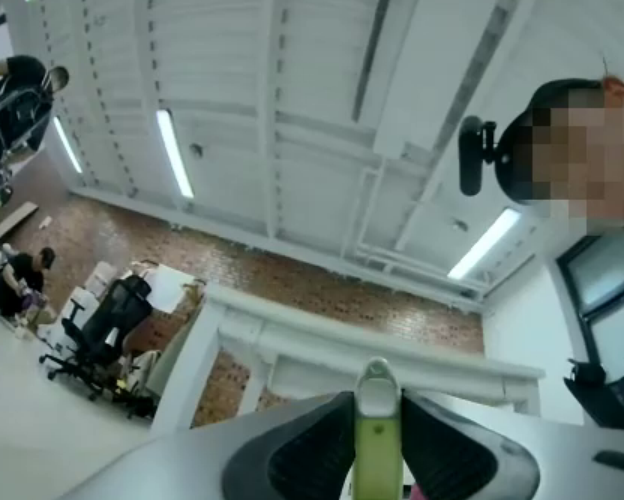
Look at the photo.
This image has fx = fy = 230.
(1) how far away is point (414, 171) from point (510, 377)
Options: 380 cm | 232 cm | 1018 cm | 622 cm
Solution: 232 cm
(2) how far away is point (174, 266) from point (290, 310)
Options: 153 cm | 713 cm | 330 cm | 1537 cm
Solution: 330 cm
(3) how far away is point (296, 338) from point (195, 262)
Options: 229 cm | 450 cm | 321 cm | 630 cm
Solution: 321 cm
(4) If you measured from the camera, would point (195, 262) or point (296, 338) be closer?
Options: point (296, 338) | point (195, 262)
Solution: point (296, 338)
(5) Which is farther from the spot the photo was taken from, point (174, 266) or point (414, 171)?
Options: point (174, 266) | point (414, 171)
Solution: point (174, 266)
